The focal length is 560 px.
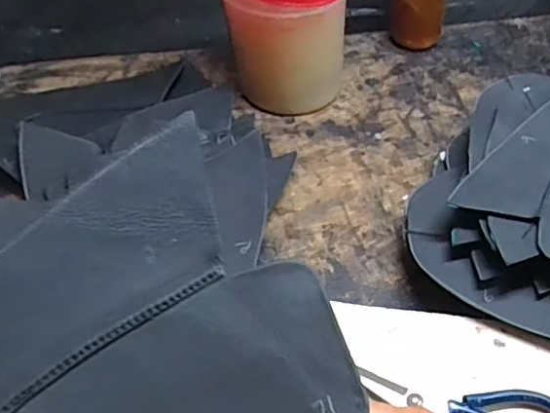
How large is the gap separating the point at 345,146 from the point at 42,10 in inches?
14.91

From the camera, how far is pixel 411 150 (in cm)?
56.2

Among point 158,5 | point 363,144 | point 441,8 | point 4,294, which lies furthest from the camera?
point 158,5

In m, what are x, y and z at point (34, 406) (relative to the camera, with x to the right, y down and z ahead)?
(-0.091, 0.078, 0.227)

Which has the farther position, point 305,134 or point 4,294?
point 305,134

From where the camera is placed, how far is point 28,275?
23.4cm

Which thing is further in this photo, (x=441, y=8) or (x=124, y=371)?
(x=441, y=8)

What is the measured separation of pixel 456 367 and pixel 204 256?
214mm

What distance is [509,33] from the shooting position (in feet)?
2.282

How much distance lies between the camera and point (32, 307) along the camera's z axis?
233 millimetres

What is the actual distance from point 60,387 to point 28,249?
5.5 centimetres

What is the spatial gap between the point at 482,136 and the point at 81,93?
0.408 m

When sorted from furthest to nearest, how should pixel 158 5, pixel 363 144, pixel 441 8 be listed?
1. pixel 158 5
2. pixel 441 8
3. pixel 363 144

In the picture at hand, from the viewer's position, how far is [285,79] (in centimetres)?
57.9

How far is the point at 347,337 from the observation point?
1.265ft

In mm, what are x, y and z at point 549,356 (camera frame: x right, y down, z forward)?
(198, 108, 366)

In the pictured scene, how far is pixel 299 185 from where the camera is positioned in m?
0.538

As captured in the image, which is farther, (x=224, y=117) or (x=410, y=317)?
(x=224, y=117)

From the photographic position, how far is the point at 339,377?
0.233 meters

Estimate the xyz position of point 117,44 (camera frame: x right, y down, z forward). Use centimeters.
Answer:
(-17.7, -18.5, 74.4)

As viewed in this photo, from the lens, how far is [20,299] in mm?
232

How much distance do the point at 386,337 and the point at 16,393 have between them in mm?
240

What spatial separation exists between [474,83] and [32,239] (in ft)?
1.740
